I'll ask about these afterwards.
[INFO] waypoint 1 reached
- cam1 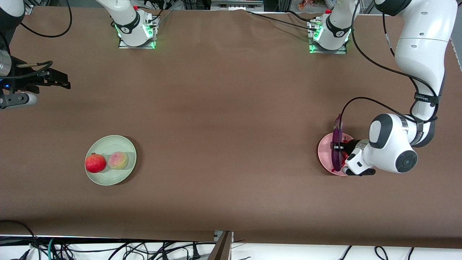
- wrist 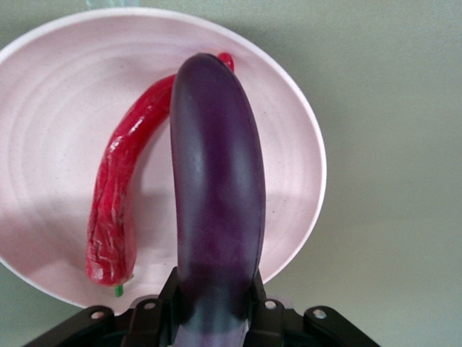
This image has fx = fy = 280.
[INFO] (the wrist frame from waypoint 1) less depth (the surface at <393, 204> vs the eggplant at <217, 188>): the eggplant at <217, 188>
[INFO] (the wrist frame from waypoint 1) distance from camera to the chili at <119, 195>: 6.3in
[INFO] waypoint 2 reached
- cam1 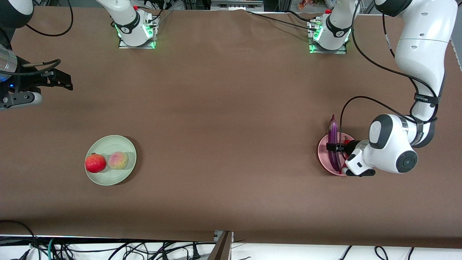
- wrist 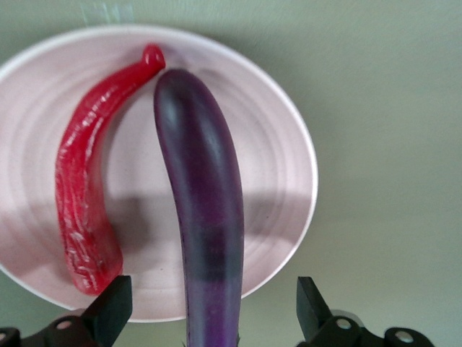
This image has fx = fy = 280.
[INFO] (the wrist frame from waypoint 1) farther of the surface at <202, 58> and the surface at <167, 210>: the surface at <167, 210>
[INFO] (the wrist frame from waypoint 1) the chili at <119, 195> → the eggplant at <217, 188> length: 3.3in
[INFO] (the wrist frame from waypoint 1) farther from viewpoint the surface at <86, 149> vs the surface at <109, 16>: the surface at <86, 149>
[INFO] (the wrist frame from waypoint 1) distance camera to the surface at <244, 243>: 4.4in
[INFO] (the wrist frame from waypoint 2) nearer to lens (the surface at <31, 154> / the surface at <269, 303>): the surface at <31, 154>
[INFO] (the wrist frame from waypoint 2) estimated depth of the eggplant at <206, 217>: 5.7in
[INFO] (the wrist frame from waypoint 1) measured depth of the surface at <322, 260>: 9.6in
